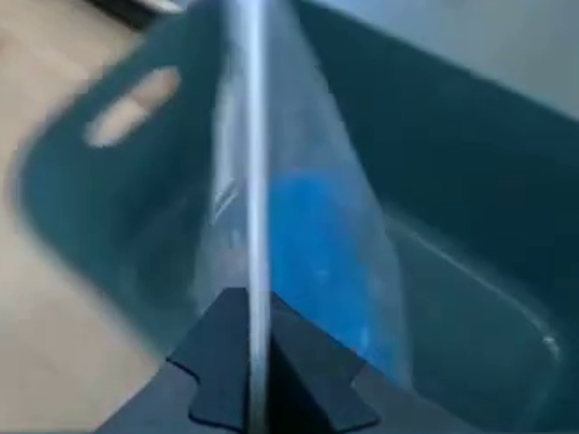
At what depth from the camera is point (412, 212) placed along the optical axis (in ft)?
1.18

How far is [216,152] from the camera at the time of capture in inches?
15.04

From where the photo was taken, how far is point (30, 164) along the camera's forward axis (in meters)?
0.26

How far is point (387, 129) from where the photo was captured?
326 mm

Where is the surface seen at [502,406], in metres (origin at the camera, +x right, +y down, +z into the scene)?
(0.107, 0.097, 0.314)

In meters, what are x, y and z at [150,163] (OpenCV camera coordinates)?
(-0.084, -0.033, 0.338)

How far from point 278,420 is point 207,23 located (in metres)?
0.27

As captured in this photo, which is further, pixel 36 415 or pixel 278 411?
pixel 36 415

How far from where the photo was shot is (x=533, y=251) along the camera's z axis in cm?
31.8

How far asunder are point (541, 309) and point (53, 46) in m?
0.41

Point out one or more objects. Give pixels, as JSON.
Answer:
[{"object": "rolled blue bandage", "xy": [320, 269]}, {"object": "clear bag", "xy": [249, 251]}]

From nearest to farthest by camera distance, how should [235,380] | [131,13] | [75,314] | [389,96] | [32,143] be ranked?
1. [235,380]
2. [32,143]
3. [389,96]
4. [75,314]
5. [131,13]

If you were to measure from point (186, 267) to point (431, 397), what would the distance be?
0.517 ft

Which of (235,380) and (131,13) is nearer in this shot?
(235,380)

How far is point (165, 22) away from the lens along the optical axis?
297 millimetres

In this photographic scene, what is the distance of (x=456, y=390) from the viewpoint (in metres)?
0.32

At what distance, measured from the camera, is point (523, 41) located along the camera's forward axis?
0.46 meters

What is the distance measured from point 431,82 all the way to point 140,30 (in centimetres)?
28.1
